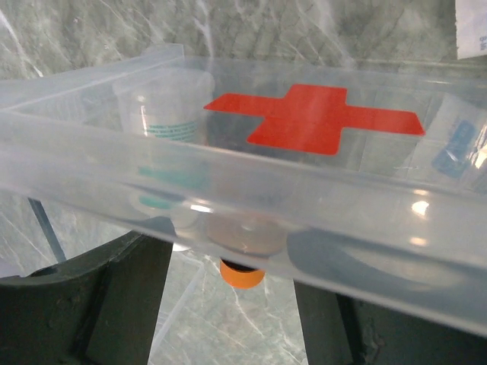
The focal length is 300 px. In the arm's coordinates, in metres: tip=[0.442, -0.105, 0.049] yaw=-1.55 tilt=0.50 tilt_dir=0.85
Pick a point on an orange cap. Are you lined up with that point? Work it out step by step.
Orange cap: pixel (239, 279)
Where the gripper would land: (268, 187)
Gap right in the image ≈ 0.008 m (as if seen from straight overhead; perspective puts the point's pixel left of the landing spot)
Gap up in the image ≈ -0.013 m
Image right, in the arm's axes = (cos(yaw), sin(yaw)) = (cos(-1.55), sin(-1.55)) = (0.021, -1.000)
Image up, in the arm's axes = (-sin(yaw), cos(yaw)) = (1.000, 0.021)
Move = gap right × image right + gap up × image up = 0.008 × (0.021, -1.000) + (-0.013) × (1.000, 0.021) = (-0.013, -0.008) m
Target = tip + move = (0.442, -0.105) + (-0.013, -0.008) = (0.429, -0.113) m
Distance to move = √((-0.013)² + (-0.008)²) = 0.015 m
Lined up (within 0.02 m)? 0.015 < 0.02, so yes
